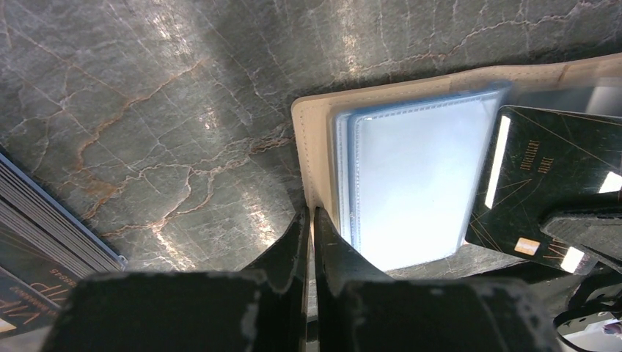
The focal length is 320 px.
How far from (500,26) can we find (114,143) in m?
0.14

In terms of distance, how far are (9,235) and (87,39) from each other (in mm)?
76

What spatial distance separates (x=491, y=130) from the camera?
12.8 centimetres

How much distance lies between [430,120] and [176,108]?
0.09 meters

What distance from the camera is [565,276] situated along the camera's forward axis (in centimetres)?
23.8

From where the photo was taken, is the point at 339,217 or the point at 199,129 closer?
the point at 199,129

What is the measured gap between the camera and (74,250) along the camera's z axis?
12.7cm

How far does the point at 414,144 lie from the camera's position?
126 millimetres

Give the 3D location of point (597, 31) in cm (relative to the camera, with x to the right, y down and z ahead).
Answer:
(10.4, -5.4, 11.7)

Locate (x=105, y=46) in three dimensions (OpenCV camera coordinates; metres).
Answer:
(-0.063, -0.039, 0.095)

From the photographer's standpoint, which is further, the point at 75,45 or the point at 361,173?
the point at 361,173

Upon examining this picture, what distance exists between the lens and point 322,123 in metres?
0.12

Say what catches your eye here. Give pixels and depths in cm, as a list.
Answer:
- card holder [308,140]: 12.4 cm
- black card [546,184]: 13.0 cm

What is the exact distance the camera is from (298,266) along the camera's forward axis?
0.08m

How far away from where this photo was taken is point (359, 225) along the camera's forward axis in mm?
148

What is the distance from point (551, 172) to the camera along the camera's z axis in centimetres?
12.7

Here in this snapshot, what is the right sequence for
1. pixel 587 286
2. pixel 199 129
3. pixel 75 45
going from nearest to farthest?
pixel 75 45 → pixel 199 129 → pixel 587 286

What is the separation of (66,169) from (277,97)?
0.08m
